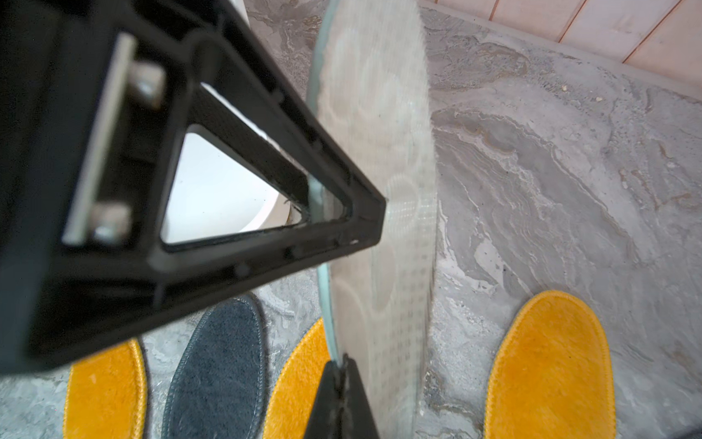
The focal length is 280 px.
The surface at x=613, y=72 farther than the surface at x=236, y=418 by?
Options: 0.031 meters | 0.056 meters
0.056 meters

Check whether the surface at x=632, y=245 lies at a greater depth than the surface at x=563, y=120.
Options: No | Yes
No

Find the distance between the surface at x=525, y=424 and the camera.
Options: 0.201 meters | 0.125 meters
0.201 meters

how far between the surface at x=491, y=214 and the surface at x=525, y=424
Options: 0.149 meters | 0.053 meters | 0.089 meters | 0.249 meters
0.149 meters

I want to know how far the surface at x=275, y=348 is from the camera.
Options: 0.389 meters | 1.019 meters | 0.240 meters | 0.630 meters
0.240 meters

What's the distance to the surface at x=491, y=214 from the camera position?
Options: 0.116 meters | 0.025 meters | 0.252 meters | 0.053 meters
0.252 meters

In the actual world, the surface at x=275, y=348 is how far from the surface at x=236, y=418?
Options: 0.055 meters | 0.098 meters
0.055 meters

